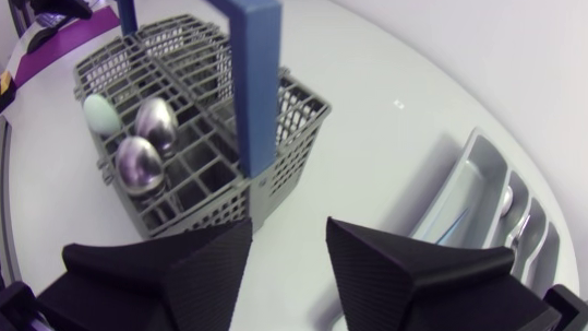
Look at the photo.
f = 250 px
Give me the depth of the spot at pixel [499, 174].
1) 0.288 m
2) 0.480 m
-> 1
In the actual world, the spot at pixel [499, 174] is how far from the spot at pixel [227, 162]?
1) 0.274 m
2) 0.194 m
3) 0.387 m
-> 3
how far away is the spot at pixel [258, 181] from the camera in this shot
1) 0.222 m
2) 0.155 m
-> 2
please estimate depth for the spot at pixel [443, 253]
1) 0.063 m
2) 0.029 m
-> 1
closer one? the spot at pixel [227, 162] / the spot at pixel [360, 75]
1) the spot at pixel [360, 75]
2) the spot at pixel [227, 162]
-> 2
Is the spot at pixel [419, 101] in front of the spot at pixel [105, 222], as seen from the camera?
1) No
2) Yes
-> 1
